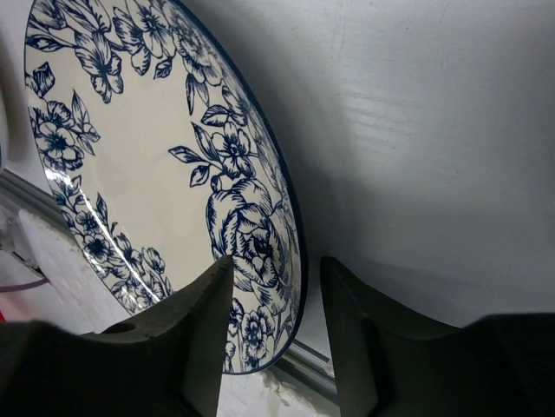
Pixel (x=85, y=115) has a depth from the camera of 0.211 metres.
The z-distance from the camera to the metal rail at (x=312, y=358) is 0.181 metres.
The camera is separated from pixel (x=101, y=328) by 0.374 metres.
